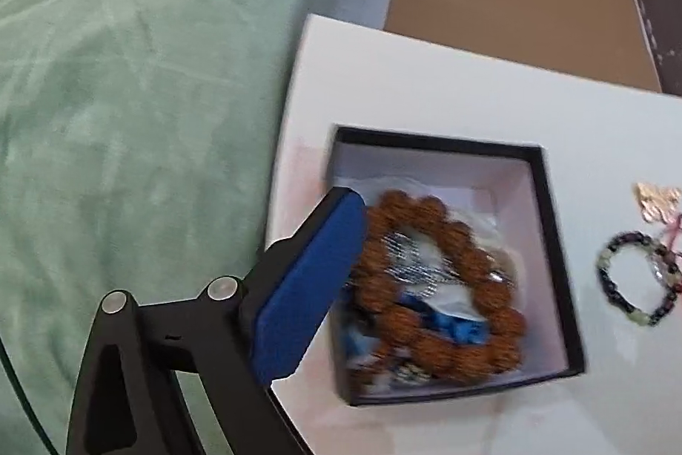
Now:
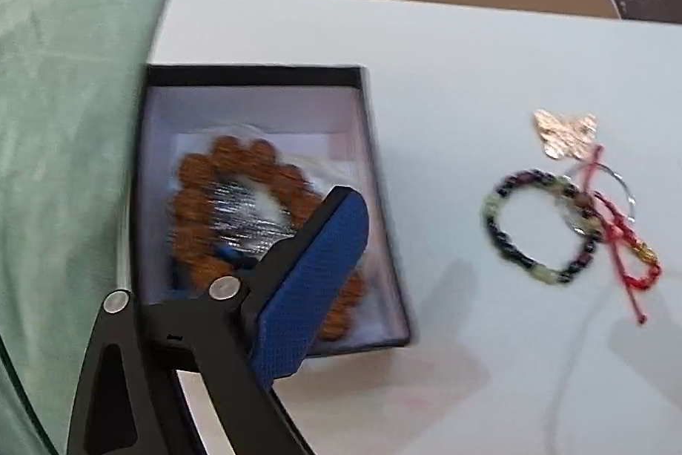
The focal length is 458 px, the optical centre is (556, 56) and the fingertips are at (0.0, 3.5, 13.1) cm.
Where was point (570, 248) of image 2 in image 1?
[658, 297]
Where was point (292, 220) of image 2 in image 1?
[454, 268]
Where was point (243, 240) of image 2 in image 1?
[410, 286]
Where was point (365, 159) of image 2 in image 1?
[539, 225]
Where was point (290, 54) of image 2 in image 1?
[428, 106]
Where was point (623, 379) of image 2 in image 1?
out of view
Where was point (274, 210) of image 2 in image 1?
[437, 259]
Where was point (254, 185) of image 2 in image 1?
[419, 236]
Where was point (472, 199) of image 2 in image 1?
[588, 252]
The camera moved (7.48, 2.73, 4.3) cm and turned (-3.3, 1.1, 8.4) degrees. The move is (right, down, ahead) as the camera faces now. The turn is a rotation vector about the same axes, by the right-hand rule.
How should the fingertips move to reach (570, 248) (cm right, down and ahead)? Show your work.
Match in image 1: (658, 297)
Lens distortion: too large to triangulate
Depth by eye ≈ 23.2 cm
Right of the camera ≈ 0.8 cm
Down from the camera ≈ 10.4 cm
Offset = (right, down, depth) - fingertips = (0.8, 10.4, 23.2) - (0.0, 3.5, 13.1) = (0.8, 6.9, 10.1) cm
Between the fingers? no
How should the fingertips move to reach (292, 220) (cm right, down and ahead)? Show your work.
Match in image 1: (454, 268)
Lens distortion: too large to triangulate
Depth by eye ≈ 16.3 cm
Right of the camera ≈ -11.3 cm
Down from the camera ≈ 7.0 cm
Offset = (right, down, depth) - fingertips = (-11.3, 7.0, 16.3) - (0.0, 3.5, 13.1) = (-11.3, 3.5, 3.2) cm
Between the fingers? no
